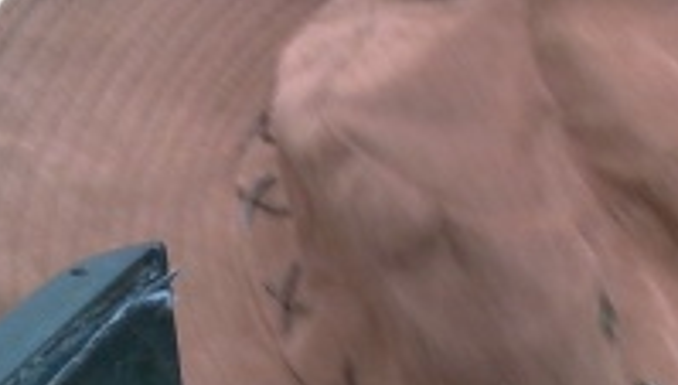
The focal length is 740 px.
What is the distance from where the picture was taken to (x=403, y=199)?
0.14 meters

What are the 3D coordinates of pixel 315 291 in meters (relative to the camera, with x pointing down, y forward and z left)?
(0.026, 0.198, 0.006)

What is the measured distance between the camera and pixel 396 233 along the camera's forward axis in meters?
0.14

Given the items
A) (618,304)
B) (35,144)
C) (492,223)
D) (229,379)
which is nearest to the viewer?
(492,223)

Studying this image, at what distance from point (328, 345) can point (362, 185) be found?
0.07 metres

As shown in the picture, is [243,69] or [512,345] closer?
[512,345]

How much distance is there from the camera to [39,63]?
24.8 centimetres

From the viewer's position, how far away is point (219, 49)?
0.27 meters

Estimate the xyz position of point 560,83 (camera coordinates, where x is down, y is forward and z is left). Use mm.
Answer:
(-26, 170, -52)

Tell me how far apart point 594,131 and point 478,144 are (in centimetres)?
4.6

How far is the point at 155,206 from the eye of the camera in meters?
0.23

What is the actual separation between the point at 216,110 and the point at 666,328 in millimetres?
162

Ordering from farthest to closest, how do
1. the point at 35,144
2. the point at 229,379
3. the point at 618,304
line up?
the point at 35,144
the point at 229,379
the point at 618,304

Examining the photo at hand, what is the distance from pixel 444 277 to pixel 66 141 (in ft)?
0.49

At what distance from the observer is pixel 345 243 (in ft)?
0.49

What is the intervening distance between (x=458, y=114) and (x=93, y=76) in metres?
0.15

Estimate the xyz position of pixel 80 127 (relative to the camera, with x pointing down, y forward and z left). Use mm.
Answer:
(-20, 244, 80)

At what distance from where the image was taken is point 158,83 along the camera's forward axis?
0.26 meters

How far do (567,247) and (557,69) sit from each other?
5.4 centimetres

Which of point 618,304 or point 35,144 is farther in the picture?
point 35,144

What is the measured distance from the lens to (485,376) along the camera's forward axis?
0.461ft

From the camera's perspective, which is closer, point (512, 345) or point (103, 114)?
point (512, 345)

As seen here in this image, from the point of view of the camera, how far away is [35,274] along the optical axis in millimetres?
217
